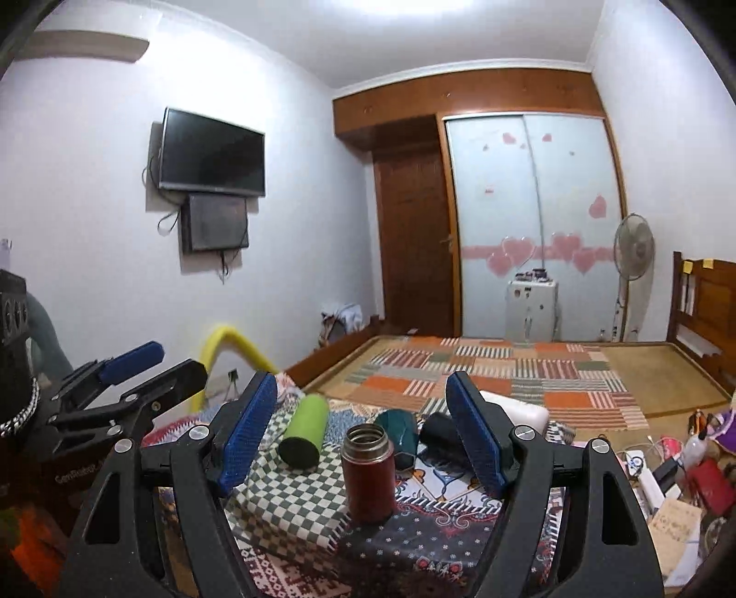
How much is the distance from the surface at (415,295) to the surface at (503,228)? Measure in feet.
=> It comes to 4.3 ft.
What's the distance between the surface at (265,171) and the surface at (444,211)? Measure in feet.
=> I get 6.2 ft.
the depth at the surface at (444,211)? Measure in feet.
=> Depth: 9.0 ft.
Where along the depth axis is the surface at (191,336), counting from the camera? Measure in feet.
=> That's 4.1 ft.
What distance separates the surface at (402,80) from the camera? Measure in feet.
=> 6.6 ft from the camera.
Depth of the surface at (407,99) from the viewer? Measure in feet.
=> 6.7 ft, roughly.
